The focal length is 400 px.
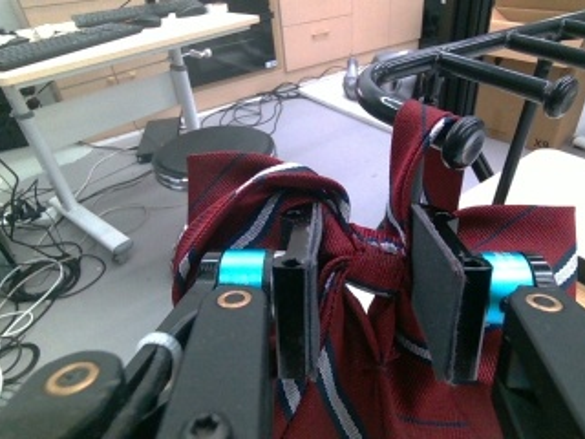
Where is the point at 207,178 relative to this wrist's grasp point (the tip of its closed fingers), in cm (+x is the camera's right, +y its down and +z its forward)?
(-4.5, -2.0, 1.2)

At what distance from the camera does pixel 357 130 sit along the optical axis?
2098mm

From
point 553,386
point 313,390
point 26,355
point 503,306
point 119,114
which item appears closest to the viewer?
point 553,386

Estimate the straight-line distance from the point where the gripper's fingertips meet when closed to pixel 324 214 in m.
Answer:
0.014

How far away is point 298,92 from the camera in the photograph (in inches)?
101.81

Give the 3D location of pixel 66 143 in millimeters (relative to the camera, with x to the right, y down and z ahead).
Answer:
(-805, -272, 1491)

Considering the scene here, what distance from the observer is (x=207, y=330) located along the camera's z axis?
0.063 meters

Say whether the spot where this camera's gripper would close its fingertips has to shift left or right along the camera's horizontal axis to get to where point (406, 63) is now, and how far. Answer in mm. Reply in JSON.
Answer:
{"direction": "right", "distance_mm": 22}

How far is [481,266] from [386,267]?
0.126ft

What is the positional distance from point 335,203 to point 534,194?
0.392 metres

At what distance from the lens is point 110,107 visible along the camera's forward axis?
1.565 m

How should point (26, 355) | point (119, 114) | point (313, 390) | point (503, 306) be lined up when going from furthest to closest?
point (119, 114)
point (26, 355)
point (313, 390)
point (503, 306)

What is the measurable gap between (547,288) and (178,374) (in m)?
0.063

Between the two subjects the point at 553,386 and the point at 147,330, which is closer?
the point at 553,386

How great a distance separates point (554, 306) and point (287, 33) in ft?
8.987

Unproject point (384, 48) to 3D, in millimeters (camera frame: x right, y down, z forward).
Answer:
(720, -1331, 3028)

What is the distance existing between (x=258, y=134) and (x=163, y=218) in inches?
25.41

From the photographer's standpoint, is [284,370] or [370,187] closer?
[284,370]

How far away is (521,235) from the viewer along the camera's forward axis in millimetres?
103

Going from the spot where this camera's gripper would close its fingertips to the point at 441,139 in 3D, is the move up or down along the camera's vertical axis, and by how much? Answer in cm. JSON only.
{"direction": "up", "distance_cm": 2.6}

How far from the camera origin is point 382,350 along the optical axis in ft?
0.369

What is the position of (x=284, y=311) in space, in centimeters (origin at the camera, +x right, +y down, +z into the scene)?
(-0.1, 1.8, 7.6)

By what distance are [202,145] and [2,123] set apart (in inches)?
61.29

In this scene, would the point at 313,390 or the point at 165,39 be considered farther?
the point at 165,39

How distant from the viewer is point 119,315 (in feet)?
3.905

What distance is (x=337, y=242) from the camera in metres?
0.107

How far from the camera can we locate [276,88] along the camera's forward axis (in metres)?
2.665
